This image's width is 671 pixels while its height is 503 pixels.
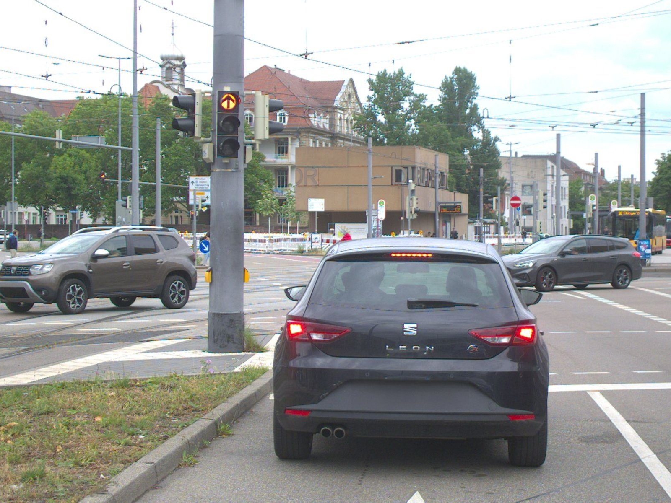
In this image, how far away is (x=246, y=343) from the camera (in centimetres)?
1749

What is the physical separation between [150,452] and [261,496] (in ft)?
4.21

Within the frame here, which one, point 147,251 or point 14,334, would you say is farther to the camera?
point 147,251

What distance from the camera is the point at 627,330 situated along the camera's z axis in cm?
2324

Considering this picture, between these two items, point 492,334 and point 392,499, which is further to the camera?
point 492,334

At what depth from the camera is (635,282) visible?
38611mm

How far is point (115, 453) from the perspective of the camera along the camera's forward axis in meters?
8.91

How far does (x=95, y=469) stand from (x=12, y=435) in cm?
143

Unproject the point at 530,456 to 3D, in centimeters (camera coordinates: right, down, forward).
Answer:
(121, 126, 889)

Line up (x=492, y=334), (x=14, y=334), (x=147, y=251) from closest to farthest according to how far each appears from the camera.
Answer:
1. (x=492, y=334)
2. (x=14, y=334)
3. (x=147, y=251)

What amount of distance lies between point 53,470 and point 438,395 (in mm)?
2269

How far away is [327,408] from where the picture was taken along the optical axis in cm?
863

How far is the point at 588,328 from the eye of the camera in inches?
913

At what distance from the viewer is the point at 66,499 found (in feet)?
24.3

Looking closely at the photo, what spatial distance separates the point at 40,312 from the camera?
2742 centimetres

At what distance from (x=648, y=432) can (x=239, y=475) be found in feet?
12.4

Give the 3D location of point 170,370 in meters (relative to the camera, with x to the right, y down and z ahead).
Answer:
(-1.73, 1.24, 15.10)

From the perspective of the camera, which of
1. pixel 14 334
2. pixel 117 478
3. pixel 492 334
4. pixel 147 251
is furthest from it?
pixel 147 251

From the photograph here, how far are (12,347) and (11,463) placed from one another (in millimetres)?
10522

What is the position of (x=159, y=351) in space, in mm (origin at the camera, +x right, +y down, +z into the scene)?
(-2147, 1217, 17565)

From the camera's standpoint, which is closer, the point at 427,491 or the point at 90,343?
the point at 427,491

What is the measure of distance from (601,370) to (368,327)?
26.2 ft

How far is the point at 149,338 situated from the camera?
794 inches
